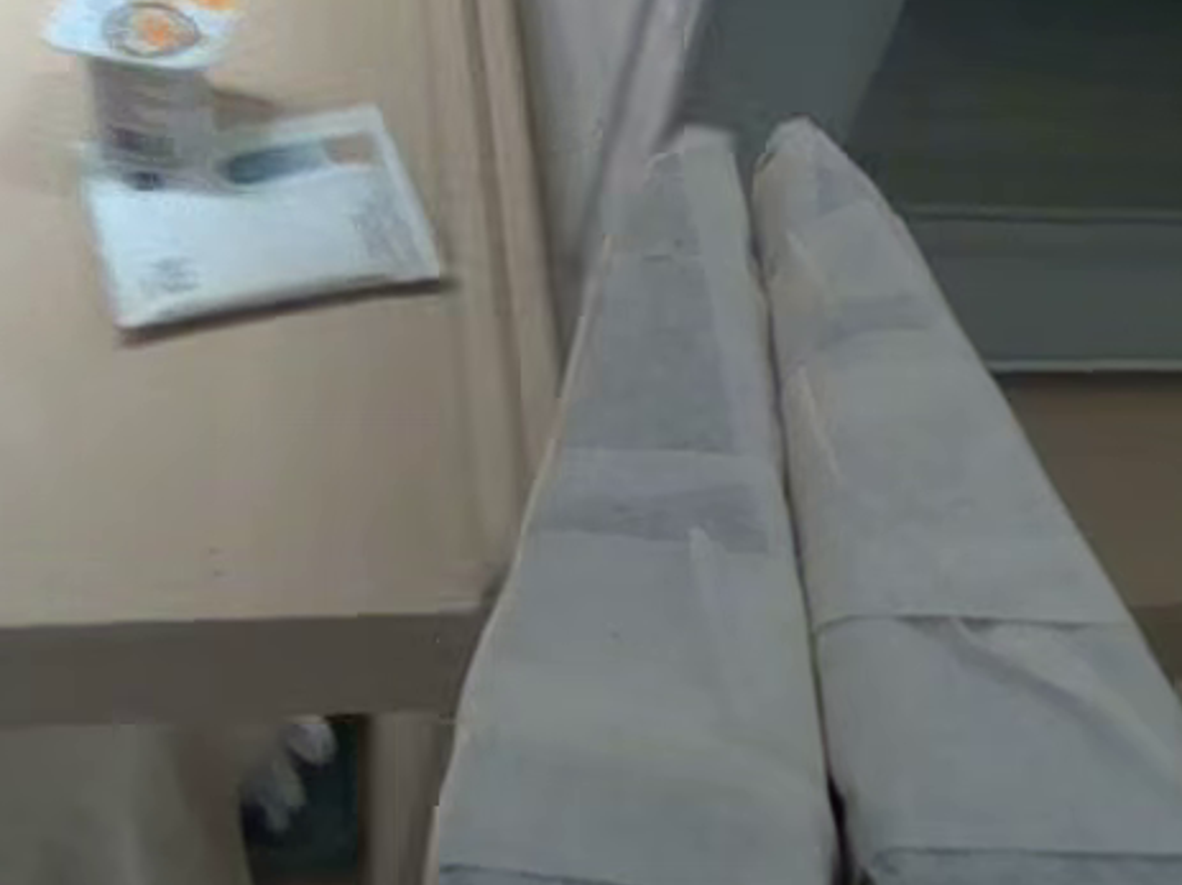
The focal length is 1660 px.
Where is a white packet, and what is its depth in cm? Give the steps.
Pixel: (289, 220)
Edges: (96, 241), (411, 190)
Size in pixels = √((411 − 96)² + (241 − 190)²) = 319 px
Physical size ≈ 11.8 cm
Depth = focal length × physical size ÷ size in pixels = 1660 × 11.8 ÷ 319 = 61.4 cm
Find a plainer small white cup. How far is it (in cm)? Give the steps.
Pixel: (154, 3)
Edges: (47, 33), (206, 71)
Size in pixels = √((206 − 47)² + (71 − 33)²) = 163 px
Physical size ≈ 5.9 cm
Depth = focal length × physical size ÷ size in pixels = 1660 × 5.9 ÷ 163 = 60.1 cm
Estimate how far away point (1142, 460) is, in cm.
63.8
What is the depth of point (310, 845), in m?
0.934
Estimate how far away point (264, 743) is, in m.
0.879
